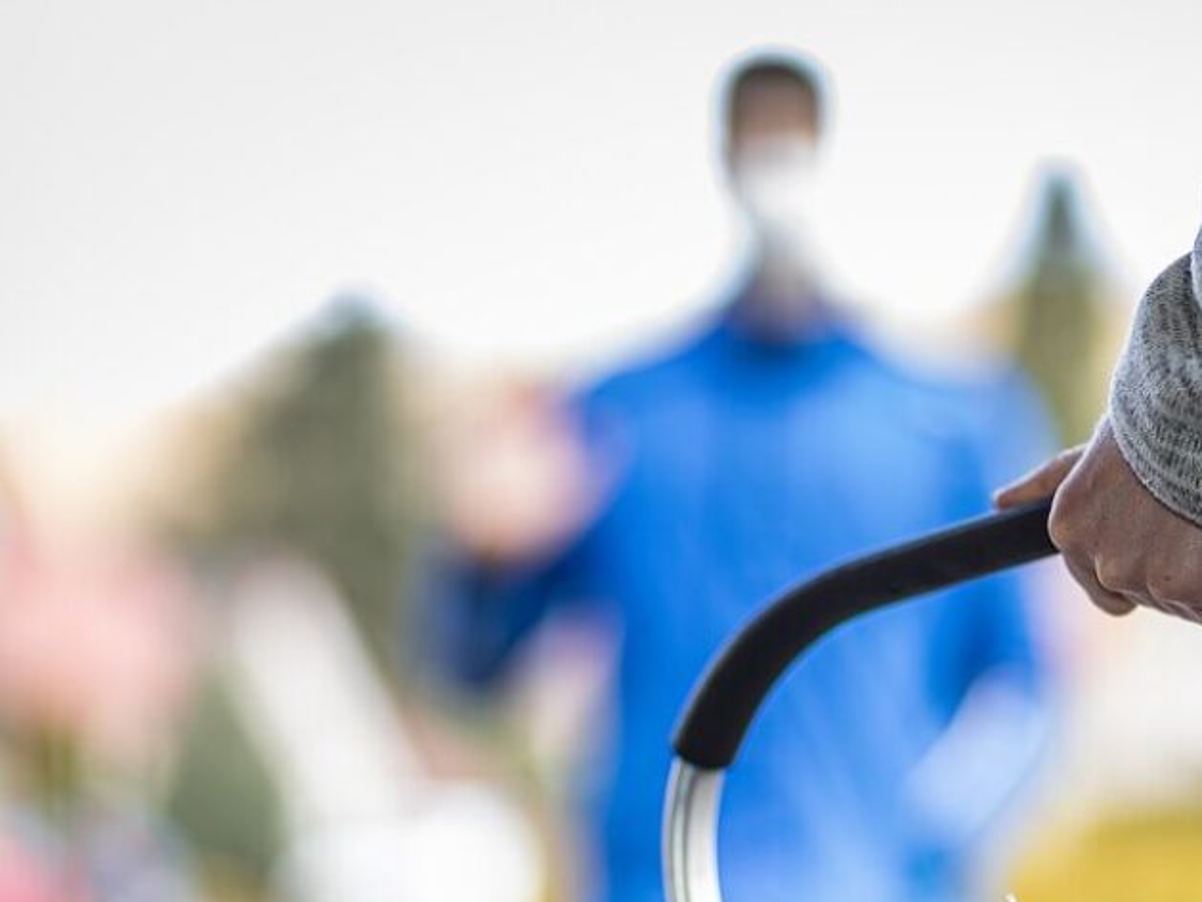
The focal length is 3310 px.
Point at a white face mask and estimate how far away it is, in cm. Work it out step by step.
Pixel: (780, 197)
Edge pixels: (771, 140), (790, 264)
Size in pixels = √((790 - 771)² + (264 - 140)²) = 125 px
Actual size ≈ 11.1 cm
Distance = focal length × actual size / size in pixels = 3310 × 11.1 / 125 = 293.9 cm
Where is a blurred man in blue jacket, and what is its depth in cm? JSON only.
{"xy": [843, 727], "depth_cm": 269.7}
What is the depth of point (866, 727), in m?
2.705
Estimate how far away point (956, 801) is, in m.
2.746
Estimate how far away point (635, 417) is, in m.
2.759
